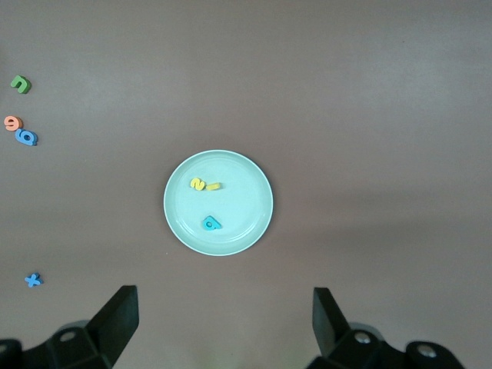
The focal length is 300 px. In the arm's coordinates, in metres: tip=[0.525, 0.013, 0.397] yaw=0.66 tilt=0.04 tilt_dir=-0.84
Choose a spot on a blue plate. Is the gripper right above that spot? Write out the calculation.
Blue plate: pixel (241, 205)
Spot straight below the gripper: (239, 184)
Error right in the picture ≈ 0.005 m
Error up in the picture ≈ -0.041 m
Picture right, in the arm's axes = (cos(yaw), sin(yaw)) = (cos(0.66), sin(0.66)) = (0.790, 0.613)
Picture up, in the arm's axes = (-sin(yaw), cos(yaw)) = (-0.613, 0.790)
Move = error right * picture right + error up * picture up = 0.005 * (0.790, 0.613) + (-0.041) * (-0.613, 0.790) = (0.029, -0.029) m
New position = tip + move = (0.525, 0.013) + (0.029, -0.029) = (0.554, -0.016) m
Distance to move = sqrt(0.029^2 + (-0.029)^2) = 0.041 m
Lined up (within 0.02 m)? 0.041 >= 0.02, so no
